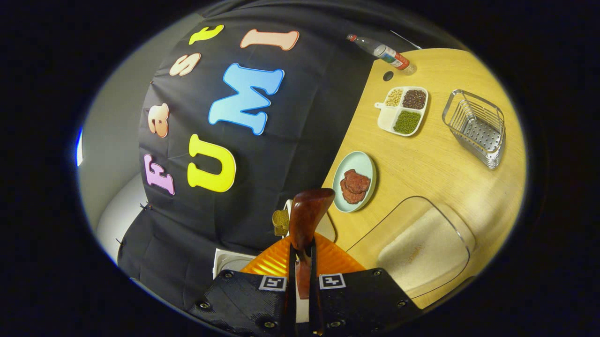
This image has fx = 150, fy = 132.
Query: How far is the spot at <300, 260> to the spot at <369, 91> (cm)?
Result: About 67 centimeters
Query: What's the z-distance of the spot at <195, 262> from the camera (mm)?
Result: About 667 millimeters
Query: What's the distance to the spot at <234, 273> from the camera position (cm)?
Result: About 6 centimeters
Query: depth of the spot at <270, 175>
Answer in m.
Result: About 0.78 meters
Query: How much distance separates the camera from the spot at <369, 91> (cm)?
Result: About 49 centimeters
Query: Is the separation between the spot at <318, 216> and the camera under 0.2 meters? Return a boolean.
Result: True
